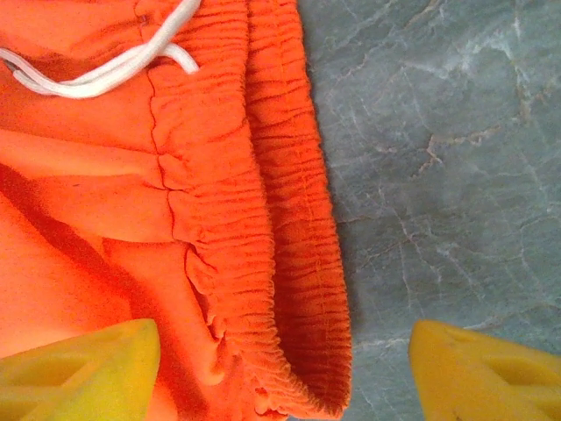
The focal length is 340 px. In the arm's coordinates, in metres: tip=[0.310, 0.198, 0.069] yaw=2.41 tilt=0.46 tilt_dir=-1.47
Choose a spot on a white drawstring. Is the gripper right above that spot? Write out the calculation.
White drawstring: at (117, 70)
Going straight down, the gripper lands at: (324, 281)
Error right in the picture ≈ -0.078 m
Error up in the picture ≈ 0.082 m
Picture right, in the arm's axes = (cos(yaw), sin(yaw)) = (cos(2.41), sin(2.41)) = (-0.744, 0.668)
Picture up, in the arm's axes = (-sin(yaw), cos(yaw)) = (-0.668, -0.744)
Move = error right × picture right + error up × picture up = -0.078 × (-0.744, 0.668) + 0.082 × (-0.668, -0.744) = (0.003, -0.113) m
Target = tip + move = (0.310, 0.198) + (0.003, -0.113) = (0.313, 0.085) m
Distance to move = √(0.003² + (-0.113)²) = 0.113 m
Lined up (within 0.02 m)? 0.113 ≥ 0.02, so no
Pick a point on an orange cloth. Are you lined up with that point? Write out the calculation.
Orange cloth: at (164, 197)
Going straight down, the gripper lands at: (324, 281)
Error right in the picture ≈ -0.063 m
Error up in the picture ≈ 0.032 m
Picture right, in the arm's axes = (cos(yaw), sin(yaw)) = (cos(2.41), sin(2.41)) = (-0.744, 0.668)
Picture up, in the arm's axes = (-sin(yaw), cos(yaw)) = (-0.668, -0.744)
Move = error right × picture right + error up × picture up = -0.063 × (-0.744, 0.668) + 0.032 × (-0.668, -0.744) = (0.025, -0.066) m
Target = tip + move = (0.310, 0.198) + (0.025, -0.066) = (0.335, 0.132) m
Distance to move = √(0.025² + (-0.066)²) = 0.071 m
Lined up (within 0.02 m)? 0.071 ≥ 0.02, so no
